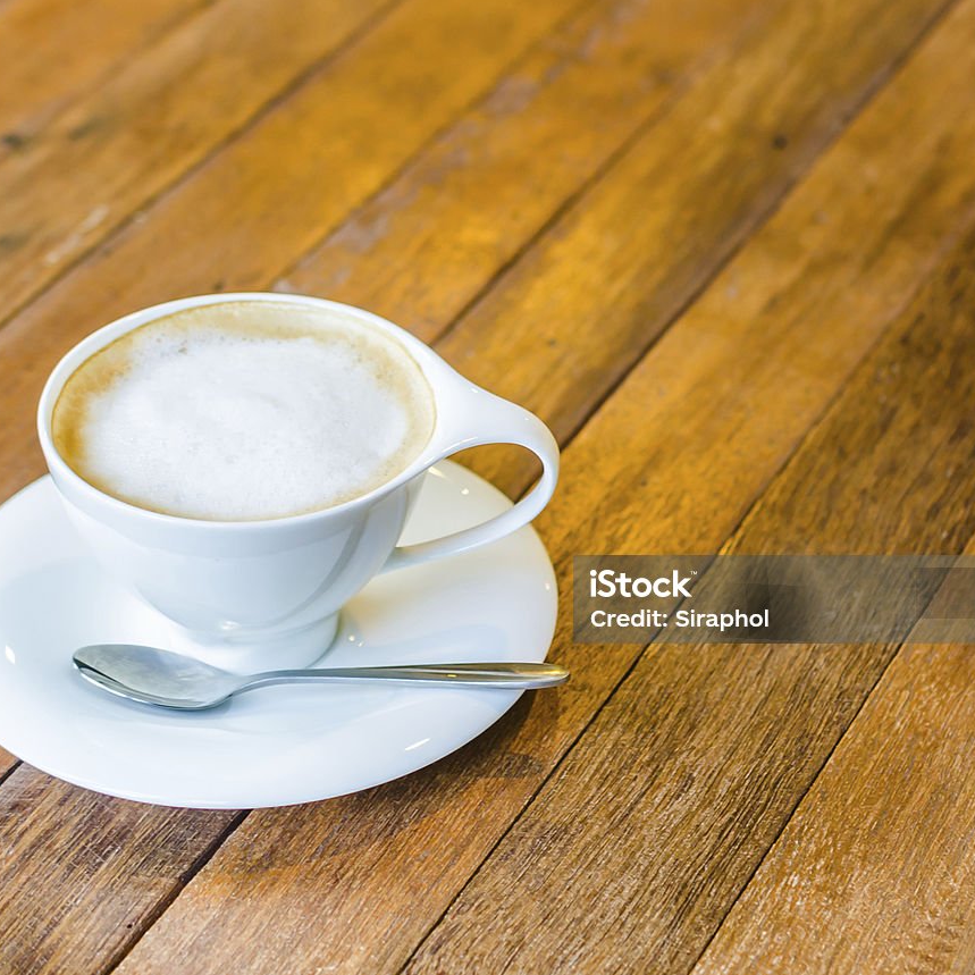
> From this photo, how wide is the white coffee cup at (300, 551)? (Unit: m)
approx. 0.088 metres
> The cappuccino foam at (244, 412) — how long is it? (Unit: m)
approx. 0.093 metres
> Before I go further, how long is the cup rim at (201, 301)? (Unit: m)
approx. 0.107 metres
